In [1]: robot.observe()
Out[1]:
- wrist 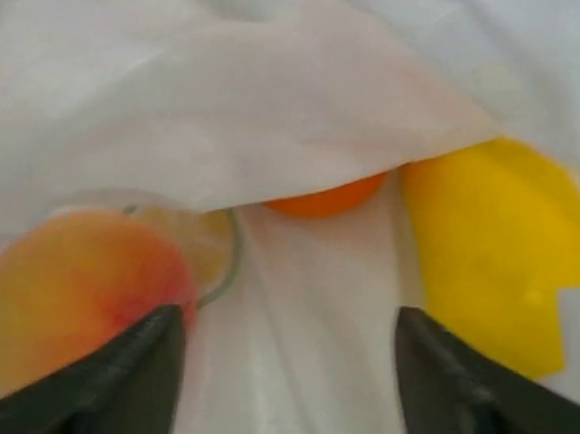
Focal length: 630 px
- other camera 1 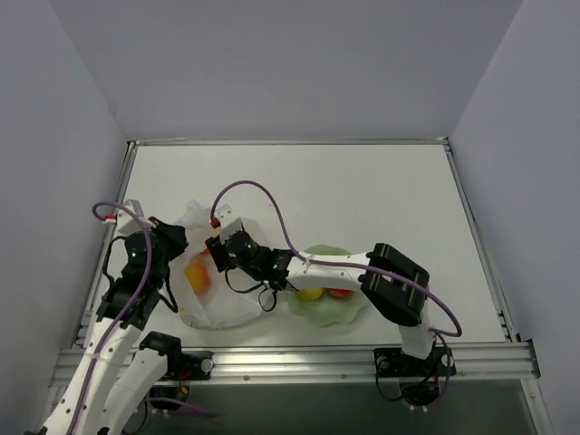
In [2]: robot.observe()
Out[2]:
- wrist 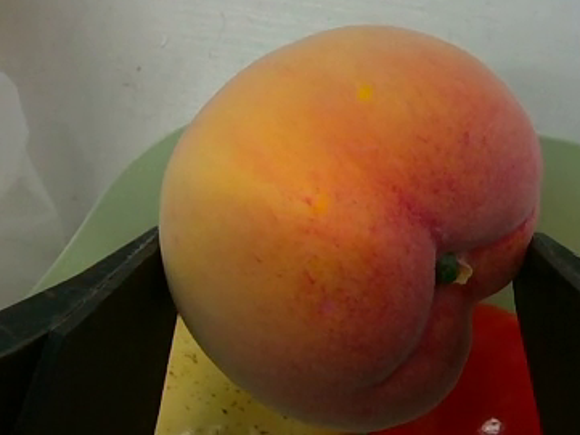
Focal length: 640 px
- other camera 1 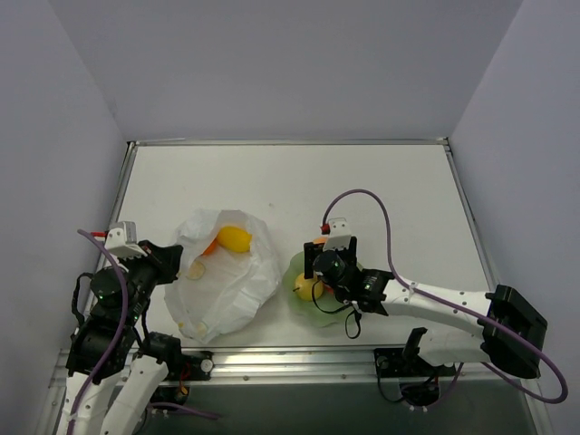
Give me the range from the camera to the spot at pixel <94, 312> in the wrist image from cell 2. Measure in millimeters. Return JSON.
{"result_mm": 99}
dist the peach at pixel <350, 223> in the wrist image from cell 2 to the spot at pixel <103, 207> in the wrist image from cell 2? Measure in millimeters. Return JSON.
{"result_mm": 120}
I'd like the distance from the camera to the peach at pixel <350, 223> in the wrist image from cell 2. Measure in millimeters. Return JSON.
{"result_mm": 100}
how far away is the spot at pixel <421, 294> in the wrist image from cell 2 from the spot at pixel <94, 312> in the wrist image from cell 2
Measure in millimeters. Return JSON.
{"result_mm": 51}
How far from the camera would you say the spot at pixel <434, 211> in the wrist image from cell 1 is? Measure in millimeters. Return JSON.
{"result_mm": 247}
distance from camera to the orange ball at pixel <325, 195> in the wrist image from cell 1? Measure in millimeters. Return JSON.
{"result_mm": 260}
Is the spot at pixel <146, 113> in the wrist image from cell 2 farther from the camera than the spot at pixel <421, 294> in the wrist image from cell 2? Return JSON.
{"result": true}
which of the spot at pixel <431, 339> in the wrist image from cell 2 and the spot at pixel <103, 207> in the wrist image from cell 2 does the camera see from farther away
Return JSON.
{"result": "spot at pixel <103, 207> in the wrist image from cell 2"}
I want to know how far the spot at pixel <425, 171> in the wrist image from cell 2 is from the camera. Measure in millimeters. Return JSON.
{"result_mm": 102}
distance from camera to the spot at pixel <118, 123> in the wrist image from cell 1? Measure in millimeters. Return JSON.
{"result_mm": 289}
